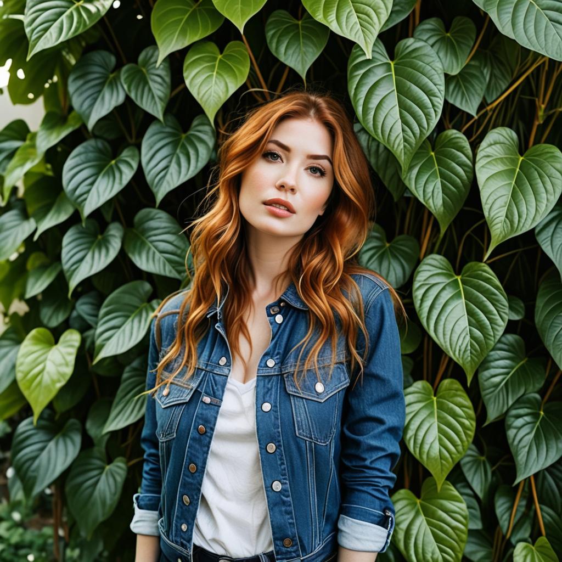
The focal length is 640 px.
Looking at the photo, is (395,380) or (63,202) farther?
(63,202)

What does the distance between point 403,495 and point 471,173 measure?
67 cm

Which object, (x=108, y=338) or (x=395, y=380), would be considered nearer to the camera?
(x=395, y=380)

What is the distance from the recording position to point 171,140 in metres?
1.41

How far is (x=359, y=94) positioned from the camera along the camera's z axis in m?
1.20

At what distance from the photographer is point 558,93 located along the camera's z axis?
132cm

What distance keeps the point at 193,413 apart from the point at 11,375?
794 mm

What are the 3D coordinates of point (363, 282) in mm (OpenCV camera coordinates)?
(142, 3, 1095)

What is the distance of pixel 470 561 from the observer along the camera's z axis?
4.75 feet

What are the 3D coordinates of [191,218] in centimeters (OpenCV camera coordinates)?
(-20, -14, 142)

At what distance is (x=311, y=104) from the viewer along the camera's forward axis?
3.57ft

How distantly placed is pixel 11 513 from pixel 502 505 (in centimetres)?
171

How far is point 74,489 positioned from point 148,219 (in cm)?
68

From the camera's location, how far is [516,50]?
50.6 inches

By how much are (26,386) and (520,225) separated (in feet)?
3.67

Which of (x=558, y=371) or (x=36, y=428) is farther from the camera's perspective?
(x=36, y=428)

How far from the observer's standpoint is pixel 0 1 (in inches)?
62.9

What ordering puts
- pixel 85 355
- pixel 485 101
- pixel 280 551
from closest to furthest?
1. pixel 280 551
2. pixel 485 101
3. pixel 85 355

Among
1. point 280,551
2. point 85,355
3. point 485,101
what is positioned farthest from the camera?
point 85,355

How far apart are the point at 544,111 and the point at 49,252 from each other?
1.22m

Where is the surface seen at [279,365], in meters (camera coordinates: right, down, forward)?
(0.00, 0.14, 1.05)

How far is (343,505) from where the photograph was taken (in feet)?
3.54
